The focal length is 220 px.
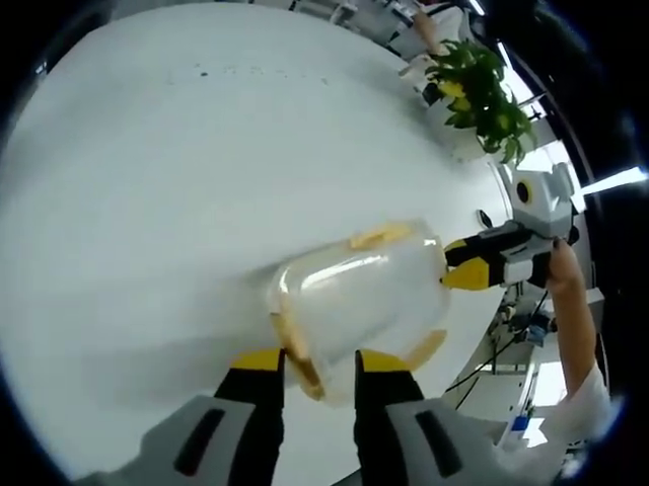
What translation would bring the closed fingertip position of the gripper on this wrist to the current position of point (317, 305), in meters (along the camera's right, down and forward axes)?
(0.001, -0.006, 0.047)

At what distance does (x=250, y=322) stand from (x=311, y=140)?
222 millimetres

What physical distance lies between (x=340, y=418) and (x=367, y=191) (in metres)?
0.283

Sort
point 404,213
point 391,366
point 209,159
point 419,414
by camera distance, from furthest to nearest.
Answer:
point 404,213
point 209,159
point 391,366
point 419,414

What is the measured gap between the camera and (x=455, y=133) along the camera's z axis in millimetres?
408

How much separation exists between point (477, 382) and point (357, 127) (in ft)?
10.162

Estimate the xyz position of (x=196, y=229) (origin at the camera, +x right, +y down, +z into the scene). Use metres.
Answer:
(-0.107, -0.019, 0.163)

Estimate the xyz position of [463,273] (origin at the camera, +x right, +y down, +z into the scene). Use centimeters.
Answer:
(13.3, 2.1, 16.5)

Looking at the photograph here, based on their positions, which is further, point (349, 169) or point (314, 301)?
point (349, 169)

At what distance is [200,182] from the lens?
17.1cm

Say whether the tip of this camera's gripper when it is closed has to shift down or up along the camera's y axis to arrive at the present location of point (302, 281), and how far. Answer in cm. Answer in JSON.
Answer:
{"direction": "up", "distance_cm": 2.5}

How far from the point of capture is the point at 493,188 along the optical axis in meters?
0.782

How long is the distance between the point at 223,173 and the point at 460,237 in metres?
0.459

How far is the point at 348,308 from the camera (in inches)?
7.44

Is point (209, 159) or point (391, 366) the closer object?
point (391, 366)

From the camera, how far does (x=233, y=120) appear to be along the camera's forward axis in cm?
19.9

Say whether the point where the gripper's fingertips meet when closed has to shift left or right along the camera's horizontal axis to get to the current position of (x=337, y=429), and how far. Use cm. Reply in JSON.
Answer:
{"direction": "right", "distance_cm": 2.2}

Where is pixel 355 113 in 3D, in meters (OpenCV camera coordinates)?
(0.061, -0.237, 0.310)

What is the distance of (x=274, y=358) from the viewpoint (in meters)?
0.096

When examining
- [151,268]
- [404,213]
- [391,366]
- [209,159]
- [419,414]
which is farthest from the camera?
[404,213]

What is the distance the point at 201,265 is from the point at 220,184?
3.09 inches

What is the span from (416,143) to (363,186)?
252 millimetres

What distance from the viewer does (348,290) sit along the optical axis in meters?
0.194

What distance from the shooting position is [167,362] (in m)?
0.125

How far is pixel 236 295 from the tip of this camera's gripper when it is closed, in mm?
83

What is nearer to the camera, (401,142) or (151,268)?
(151,268)

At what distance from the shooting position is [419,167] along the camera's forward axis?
0.367 m
